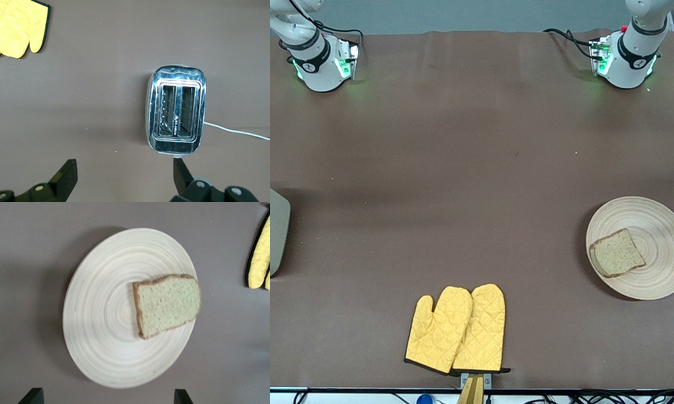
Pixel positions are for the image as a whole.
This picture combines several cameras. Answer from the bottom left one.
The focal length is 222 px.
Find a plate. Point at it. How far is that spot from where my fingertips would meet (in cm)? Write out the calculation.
Where the fingertips would meet: at (109, 402), depth ≈ 16.4 cm
Plate: at (101, 316), depth ≈ 40.9 cm
Ahead = object depth - fingertip depth = 40.9 - 16.4 = 24.5 cm
Right of the fingertips ≈ -2.9 cm
Down from the fingertips ≈ -6.6 cm
Total distance = √(ahead² + right² + down²) = √(24.5² + (-2.9)² + (-6.6)²) = 25.5 cm
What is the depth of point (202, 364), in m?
0.644
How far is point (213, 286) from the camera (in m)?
0.580
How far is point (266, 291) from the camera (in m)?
0.740
